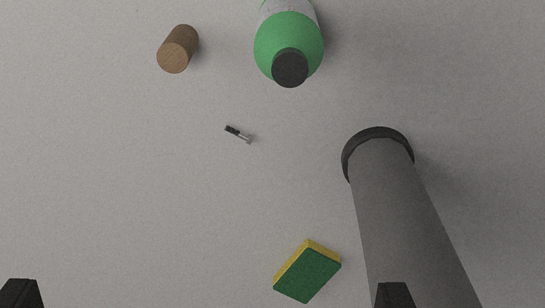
Depth order question: does the bolt at pixel [240, 134] come after the bottle at pixel [288, 42] going away from the camera?
Yes
Is the separation between the sponge at pixel [306, 271] and the camera under 1.5 m?
Yes
How far would I have to move to get from the bolt at pixel [240, 134] to the bottle at pixel [288, 42] in a straight line (meters)? Reply in plain English.
As the crow flies, the bolt at pixel [240, 134] to the bottle at pixel [288, 42] is 0.213 m.
